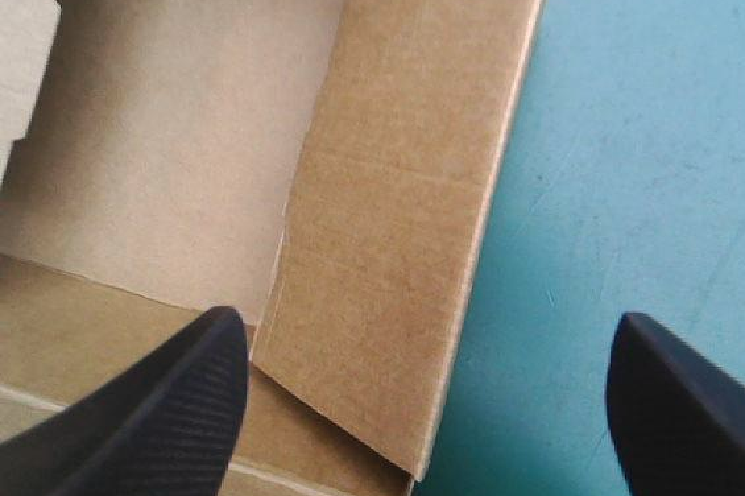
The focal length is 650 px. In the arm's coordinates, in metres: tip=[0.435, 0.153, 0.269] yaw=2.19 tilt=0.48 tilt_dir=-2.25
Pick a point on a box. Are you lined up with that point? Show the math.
Box: pixel (282, 82)
Spot straight below the gripper: (453, 322)
Offset right in the picture ≈ -0.098 m
Offset up in the picture ≈ 0.103 m
Picture right, in the arm's axes = (cos(yaw), sin(yaw)) = (cos(2.19), sin(2.19)) = (-0.580, 0.814)
Picture up, in the arm's axes = (-sin(yaw), cos(yaw)) = (-0.814, -0.580)
Move = offset right × picture right + offset up × picture up = -0.098 × (-0.580, 0.814) + 0.103 × (-0.814, -0.580) = (-0.027, -0.140) m
New position = tip + move = (0.435, 0.153) + (-0.027, -0.140) = (0.408, 0.013) m
Length of the move = √((-0.027)² + (-0.140)²) = 0.143 m
Lined up (within 0.02 m)? 0.143 ≥ 0.02, so no
